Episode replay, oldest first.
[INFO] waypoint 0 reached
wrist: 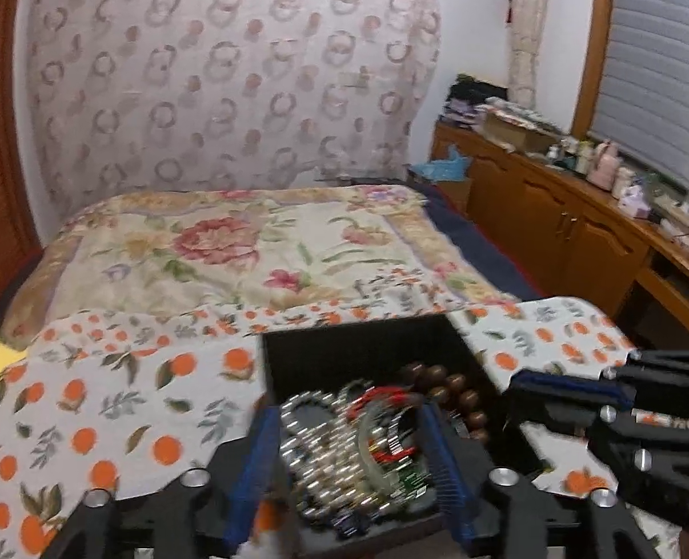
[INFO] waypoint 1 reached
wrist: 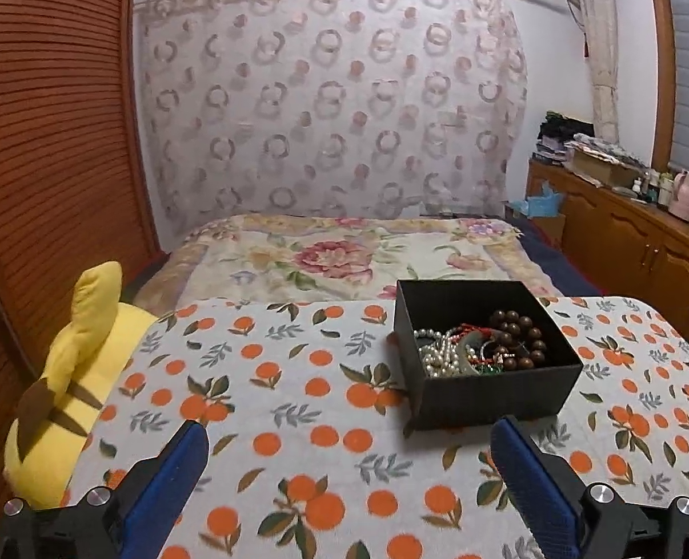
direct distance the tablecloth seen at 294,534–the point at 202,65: 87.5 inches.
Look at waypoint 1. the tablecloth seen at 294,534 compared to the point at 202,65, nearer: The tablecloth seen at 294,534.
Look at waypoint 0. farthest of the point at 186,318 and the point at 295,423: The point at 186,318.
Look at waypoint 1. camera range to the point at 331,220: 57.5 inches.
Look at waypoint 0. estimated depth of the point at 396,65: 69.7 inches.
